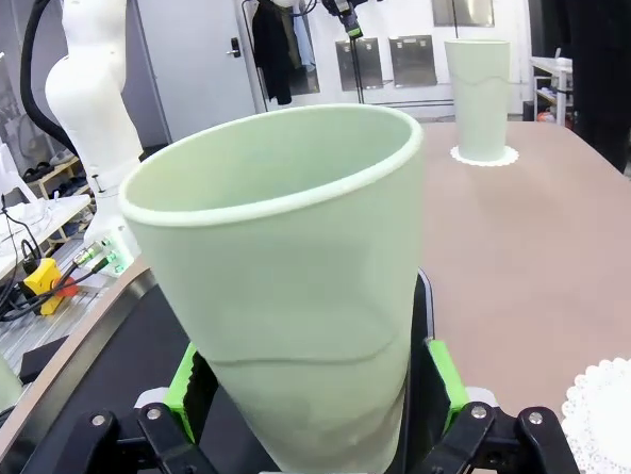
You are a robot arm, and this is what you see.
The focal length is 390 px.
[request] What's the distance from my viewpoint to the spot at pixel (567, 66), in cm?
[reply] 213.0 cm
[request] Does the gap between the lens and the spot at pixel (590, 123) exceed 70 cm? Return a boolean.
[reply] true
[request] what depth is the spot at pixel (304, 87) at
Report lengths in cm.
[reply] 375.9 cm
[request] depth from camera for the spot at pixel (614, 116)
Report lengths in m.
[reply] 1.346 m
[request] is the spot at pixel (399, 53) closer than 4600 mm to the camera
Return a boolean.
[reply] true
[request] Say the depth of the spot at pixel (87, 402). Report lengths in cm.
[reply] 22.1 cm
